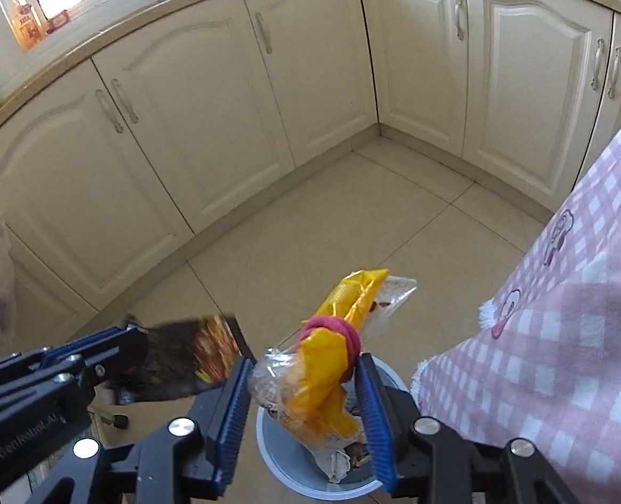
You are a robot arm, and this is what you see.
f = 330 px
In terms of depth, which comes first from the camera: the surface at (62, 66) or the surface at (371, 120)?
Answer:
The surface at (62, 66)
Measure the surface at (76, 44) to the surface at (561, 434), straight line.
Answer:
96.9 cm
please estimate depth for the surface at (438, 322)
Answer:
77.6 cm
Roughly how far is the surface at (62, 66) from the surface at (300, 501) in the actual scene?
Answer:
112.2 cm
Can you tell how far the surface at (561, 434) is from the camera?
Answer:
8.5 cm
